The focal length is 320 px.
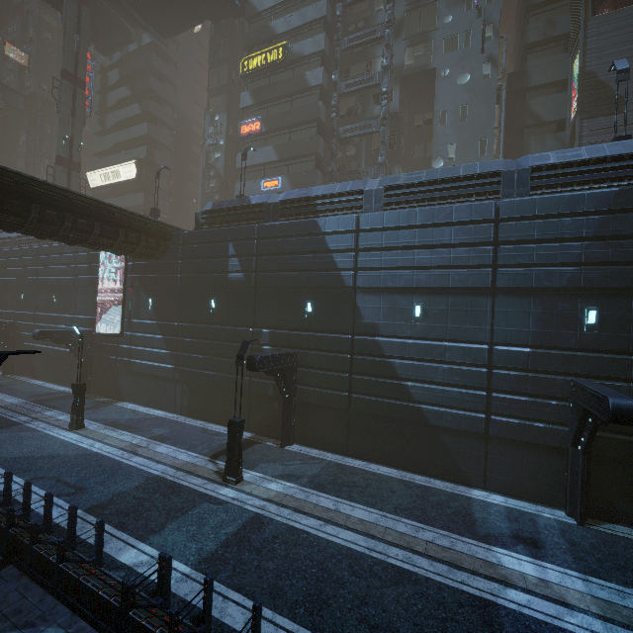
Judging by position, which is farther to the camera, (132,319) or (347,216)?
(132,319)

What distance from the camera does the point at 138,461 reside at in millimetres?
13898

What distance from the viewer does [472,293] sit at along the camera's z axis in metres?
13.4

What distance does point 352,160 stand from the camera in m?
29.2

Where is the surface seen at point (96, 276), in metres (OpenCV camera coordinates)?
(-17.13, -3.12, 24.64)

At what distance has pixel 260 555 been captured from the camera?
8.79 metres

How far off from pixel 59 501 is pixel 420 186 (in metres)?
18.9

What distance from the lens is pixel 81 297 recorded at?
2567cm

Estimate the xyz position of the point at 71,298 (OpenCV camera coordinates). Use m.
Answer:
(-20.33, -1.52, 26.28)

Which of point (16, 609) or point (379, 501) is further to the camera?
point (379, 501)

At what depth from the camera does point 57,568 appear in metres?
7.16

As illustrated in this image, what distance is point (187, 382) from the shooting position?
20.3m

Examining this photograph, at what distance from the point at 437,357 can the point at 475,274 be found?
3832 mm

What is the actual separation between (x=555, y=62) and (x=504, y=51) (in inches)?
151

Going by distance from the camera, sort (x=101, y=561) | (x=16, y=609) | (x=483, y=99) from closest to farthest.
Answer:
1. (x=16, y=609)
2. (x=101, y=561)
3. (x=483, y=99)

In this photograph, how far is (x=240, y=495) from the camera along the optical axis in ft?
38.5

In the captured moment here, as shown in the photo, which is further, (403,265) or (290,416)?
(290,416)

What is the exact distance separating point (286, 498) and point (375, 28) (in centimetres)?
3512

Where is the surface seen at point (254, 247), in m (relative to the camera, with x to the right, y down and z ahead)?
(-3.55, -3.95, 18.17)

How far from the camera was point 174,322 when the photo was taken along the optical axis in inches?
820

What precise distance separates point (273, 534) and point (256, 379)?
9.01m

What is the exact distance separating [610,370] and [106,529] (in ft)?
57.3

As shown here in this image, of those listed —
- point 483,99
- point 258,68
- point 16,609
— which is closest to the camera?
point 16,609
